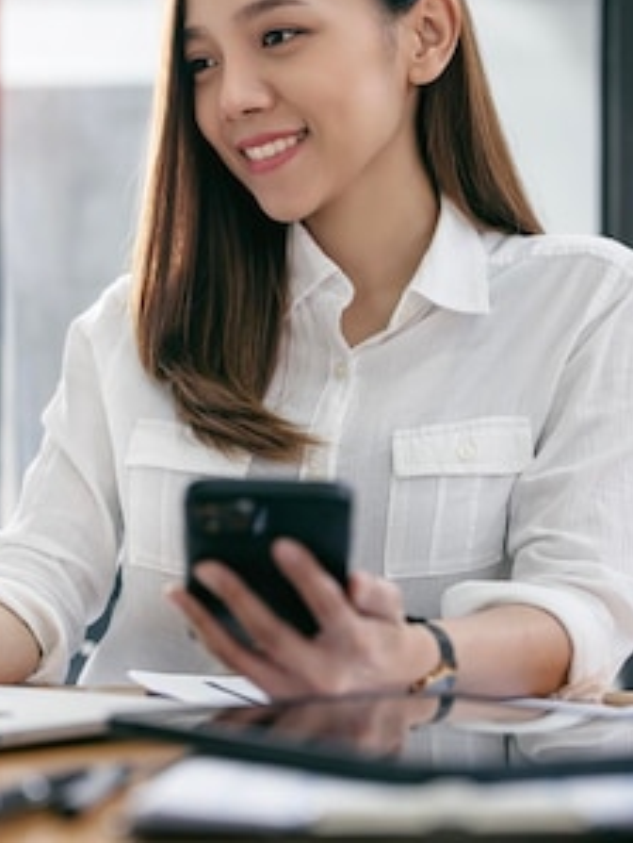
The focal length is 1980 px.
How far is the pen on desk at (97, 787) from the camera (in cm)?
87.0
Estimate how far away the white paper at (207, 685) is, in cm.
129.4
